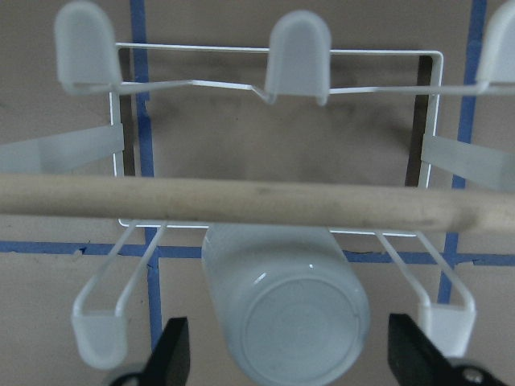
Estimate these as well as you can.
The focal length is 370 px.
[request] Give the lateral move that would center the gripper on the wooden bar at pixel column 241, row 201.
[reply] 1.7 centimetres to the left, roughly.
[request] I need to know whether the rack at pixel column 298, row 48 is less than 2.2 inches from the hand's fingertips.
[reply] No.
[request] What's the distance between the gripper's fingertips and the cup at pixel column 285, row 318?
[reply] My estimate: 2.5 centimetres.
